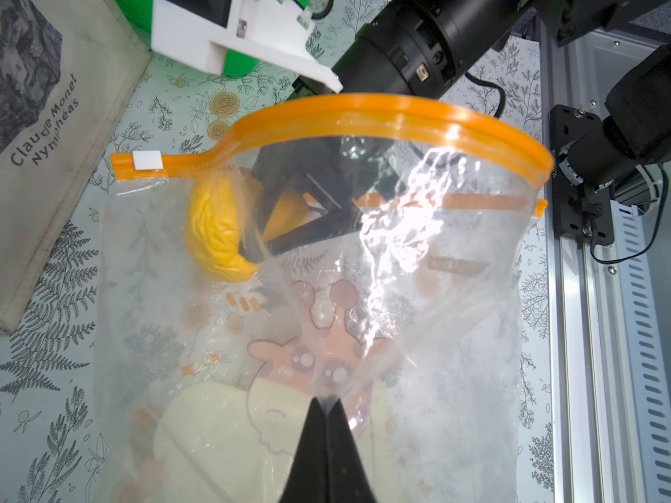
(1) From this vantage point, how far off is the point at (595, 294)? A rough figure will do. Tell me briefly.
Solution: About 36 cm.
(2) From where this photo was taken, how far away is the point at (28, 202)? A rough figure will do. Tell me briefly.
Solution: 25 cm from the camera.
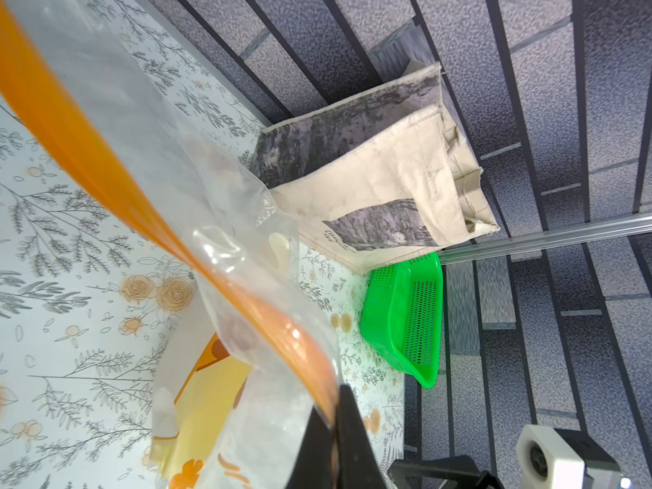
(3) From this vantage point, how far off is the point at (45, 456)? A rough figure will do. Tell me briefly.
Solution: About 25 cm.
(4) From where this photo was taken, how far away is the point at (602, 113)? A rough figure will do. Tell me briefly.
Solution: 46 cm from the camera.
